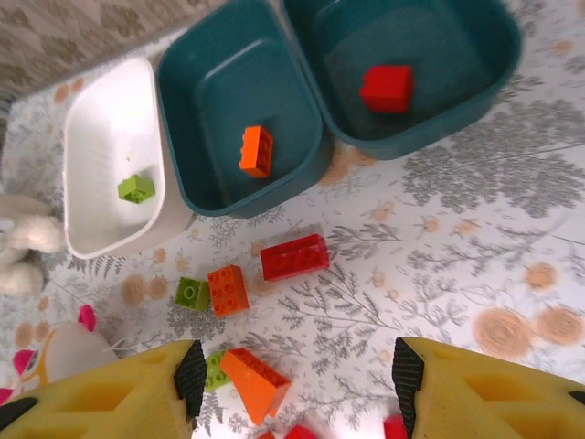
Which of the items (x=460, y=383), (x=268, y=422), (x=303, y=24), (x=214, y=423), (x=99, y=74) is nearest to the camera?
(x=460, y=383)

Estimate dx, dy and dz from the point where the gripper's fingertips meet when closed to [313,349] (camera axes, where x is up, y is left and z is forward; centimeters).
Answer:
(-9.0, -1.7, 24.9)

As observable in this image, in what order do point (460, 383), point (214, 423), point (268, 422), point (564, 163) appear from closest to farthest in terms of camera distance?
point (460, 383) → point (564, 163) → point (268, 422) → point (214, 423)

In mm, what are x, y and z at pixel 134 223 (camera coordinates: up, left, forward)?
(-6, 213, 471)

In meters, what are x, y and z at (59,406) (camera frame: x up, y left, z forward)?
(-0.032, 0.040, 0.060)

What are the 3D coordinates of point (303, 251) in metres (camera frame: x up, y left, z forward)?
(-0.031, -0.008, 0.346)

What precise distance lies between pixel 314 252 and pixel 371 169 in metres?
0.10

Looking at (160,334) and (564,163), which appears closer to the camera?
(564,163)

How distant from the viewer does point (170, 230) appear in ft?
1.35

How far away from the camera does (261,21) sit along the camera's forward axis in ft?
1.37

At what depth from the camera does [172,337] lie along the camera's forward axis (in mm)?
410

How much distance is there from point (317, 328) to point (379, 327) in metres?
0.06

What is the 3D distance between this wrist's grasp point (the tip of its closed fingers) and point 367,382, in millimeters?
256

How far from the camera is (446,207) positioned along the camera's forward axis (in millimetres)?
324

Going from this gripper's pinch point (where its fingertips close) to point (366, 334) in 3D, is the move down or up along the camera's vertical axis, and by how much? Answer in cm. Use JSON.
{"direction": "down", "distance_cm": 7.0}

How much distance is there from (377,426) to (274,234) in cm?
20.5

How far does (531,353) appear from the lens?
27.4 centimetres

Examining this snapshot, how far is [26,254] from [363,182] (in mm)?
509

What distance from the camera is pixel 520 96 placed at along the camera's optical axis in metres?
0.32

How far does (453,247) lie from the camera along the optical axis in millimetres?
314

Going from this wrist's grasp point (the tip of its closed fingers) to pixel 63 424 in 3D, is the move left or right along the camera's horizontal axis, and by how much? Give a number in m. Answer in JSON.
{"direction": "left", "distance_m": 0.038}

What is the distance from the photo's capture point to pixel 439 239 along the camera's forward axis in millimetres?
320

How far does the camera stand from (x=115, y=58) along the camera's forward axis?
60.1cm

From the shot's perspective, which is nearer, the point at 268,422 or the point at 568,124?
the point at 568,124

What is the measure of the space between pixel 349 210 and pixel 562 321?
0.20 meters

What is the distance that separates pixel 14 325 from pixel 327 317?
1.617ft

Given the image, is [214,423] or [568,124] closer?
[568,124]
